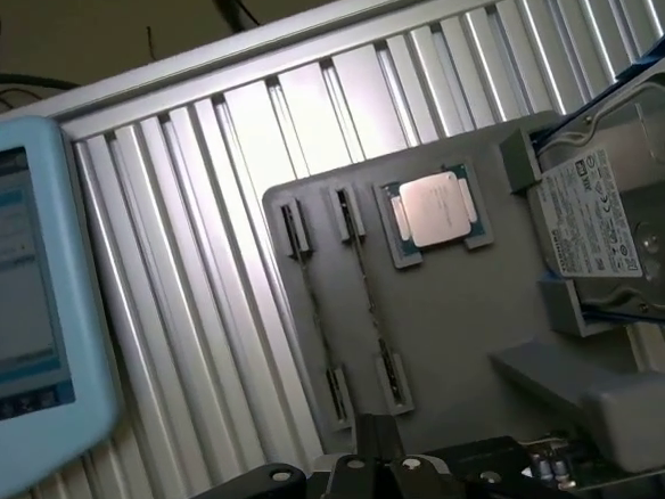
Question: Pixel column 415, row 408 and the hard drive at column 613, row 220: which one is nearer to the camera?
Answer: hard drive at column 613, row 220

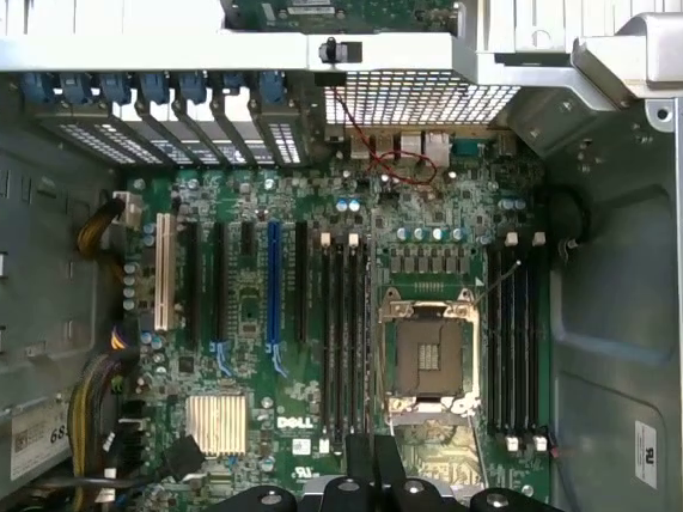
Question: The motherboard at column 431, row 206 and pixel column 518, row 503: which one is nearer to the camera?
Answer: pixel column 518, row 503

